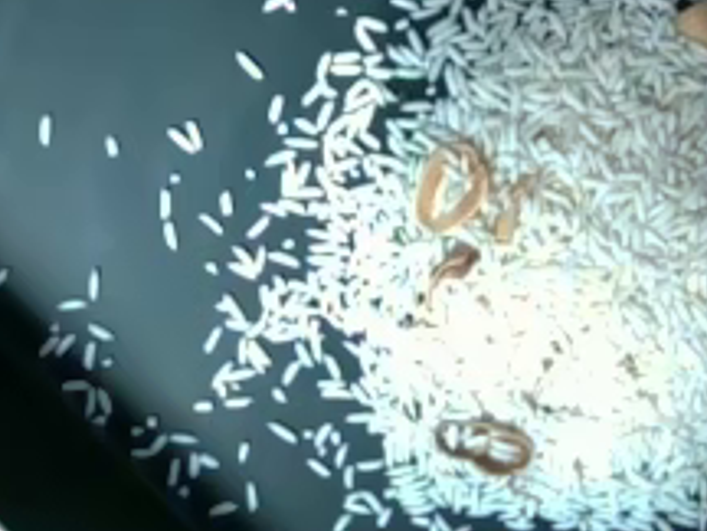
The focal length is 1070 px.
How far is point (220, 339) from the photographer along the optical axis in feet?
0.770

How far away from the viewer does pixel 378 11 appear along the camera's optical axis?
218 millimetres

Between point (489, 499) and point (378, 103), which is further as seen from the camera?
point (489, 499)

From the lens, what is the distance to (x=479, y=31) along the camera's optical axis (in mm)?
220

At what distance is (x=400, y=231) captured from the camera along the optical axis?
0.228 m

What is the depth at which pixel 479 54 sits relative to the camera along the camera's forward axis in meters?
0.221

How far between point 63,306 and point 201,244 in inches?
1.33

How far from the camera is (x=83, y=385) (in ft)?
0.778

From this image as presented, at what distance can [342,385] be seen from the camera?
237mm

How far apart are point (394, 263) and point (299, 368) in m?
0.031

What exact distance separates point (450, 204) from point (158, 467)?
0.088 m

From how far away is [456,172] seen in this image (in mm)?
226

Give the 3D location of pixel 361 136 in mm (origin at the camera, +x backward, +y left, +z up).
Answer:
(-224, -1, 28)

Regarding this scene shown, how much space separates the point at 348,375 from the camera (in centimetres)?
23.6

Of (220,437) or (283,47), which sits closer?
(283,47)

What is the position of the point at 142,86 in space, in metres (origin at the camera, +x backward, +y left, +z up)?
(-0.222, 0.045, 0.038)

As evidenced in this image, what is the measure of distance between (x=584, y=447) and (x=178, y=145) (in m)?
0.110

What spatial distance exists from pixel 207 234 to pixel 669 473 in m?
0.115

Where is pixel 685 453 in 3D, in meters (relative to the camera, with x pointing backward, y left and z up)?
(-0.241, -0.073, -0.041)

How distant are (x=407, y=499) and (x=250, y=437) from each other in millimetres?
38

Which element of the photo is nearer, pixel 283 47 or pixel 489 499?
pixel 283 47
